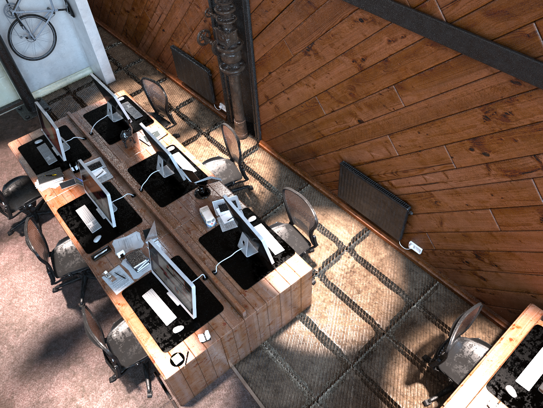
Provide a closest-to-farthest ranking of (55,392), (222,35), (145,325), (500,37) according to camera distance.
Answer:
(500,37) → (145,325) → (55,392) → (222,35)

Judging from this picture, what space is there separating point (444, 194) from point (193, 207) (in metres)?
2.70

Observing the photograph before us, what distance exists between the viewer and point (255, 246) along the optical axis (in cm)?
466

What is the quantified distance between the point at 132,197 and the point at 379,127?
2.92 m

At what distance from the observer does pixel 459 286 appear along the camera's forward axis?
5266 millimetres

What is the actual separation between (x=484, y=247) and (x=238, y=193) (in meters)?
3.20

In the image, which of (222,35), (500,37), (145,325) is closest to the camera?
(500,37)

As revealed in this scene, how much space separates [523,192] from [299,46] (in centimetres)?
271

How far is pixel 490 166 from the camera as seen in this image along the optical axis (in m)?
4.05

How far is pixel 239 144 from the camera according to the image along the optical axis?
555 centimetres

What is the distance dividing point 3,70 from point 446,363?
7791 mm

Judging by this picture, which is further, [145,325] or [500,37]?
[145,325]

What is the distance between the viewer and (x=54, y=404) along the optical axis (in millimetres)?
4742

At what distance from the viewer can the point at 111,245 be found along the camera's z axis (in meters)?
5.08

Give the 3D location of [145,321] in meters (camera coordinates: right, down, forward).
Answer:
(-1.20, 1.11, 4.47)

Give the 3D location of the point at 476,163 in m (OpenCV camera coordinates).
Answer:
(1.81, -0.36, 4.14)

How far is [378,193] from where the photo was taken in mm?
5338

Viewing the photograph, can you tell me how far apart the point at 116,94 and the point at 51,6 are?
1.93 metres

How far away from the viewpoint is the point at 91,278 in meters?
5.60

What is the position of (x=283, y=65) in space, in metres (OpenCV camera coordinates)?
(0.15, -1.64, 5.56)

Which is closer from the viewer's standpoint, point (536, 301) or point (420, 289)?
point (536, 301)

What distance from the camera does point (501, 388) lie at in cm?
391

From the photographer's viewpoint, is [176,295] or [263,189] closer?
[176,295]
